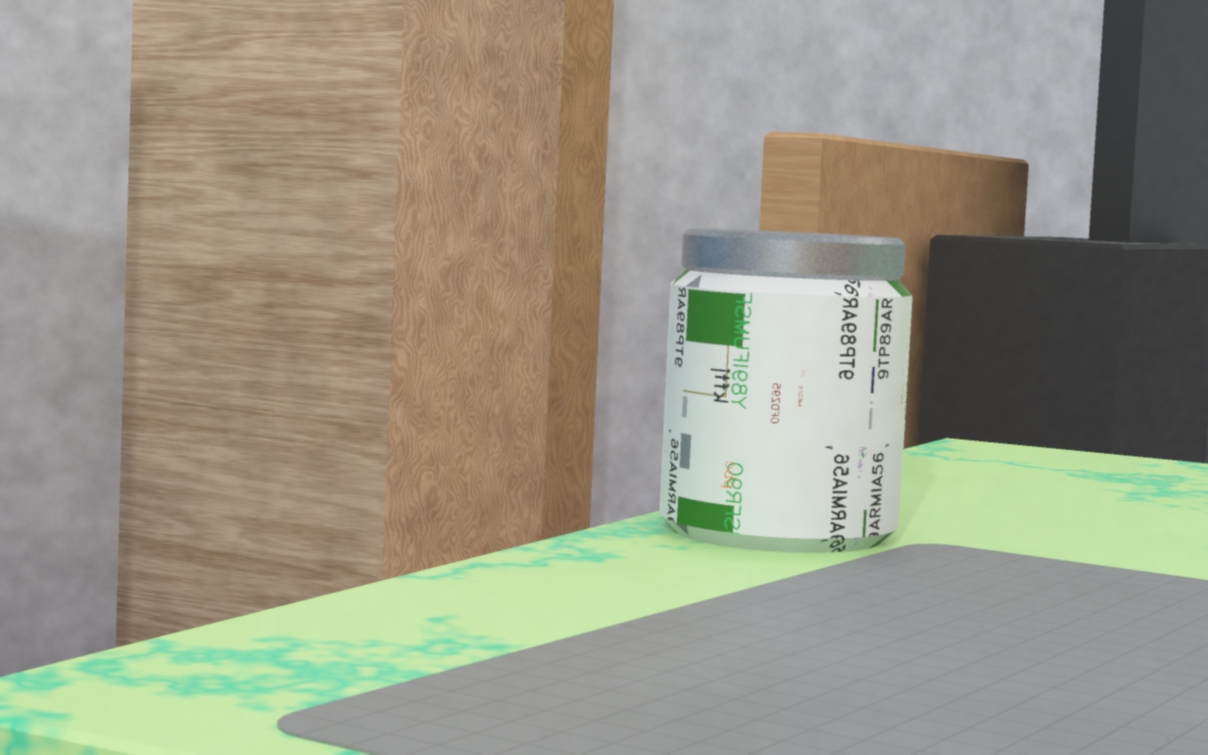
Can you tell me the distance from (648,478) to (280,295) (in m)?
1.418

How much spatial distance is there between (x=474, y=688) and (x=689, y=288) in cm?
26.1

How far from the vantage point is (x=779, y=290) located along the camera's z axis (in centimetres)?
71.7

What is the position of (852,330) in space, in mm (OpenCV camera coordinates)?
(85, -16, 721)

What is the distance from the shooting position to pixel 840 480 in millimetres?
724

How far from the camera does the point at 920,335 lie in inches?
70.92

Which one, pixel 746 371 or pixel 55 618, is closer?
pixel 746 371

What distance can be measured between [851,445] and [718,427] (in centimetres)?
4.6

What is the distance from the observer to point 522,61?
203.7 cm

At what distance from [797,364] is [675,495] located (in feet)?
0.222

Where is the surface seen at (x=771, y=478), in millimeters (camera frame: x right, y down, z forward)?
(57, 35, 721)

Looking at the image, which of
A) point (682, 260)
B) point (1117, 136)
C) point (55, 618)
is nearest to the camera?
point (682, 260)

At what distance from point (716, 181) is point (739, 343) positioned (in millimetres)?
2573

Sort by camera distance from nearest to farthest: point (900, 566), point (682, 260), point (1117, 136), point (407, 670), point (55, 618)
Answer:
point (407, 670), point (900, 566), point (682, 260), point (1117, 136), point (55, 618)

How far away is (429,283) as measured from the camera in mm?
1921

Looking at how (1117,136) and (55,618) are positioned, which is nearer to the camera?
(1117,136)

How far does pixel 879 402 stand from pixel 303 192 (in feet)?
4.079

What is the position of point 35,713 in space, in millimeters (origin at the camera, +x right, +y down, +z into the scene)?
(-126, 74, 466)

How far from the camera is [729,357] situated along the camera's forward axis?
72.4 cm

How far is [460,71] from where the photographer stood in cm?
193.7

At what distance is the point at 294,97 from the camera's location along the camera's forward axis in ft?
6.247

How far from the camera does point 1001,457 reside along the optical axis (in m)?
1.045

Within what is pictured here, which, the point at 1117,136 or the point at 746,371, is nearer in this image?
the point at 746,371
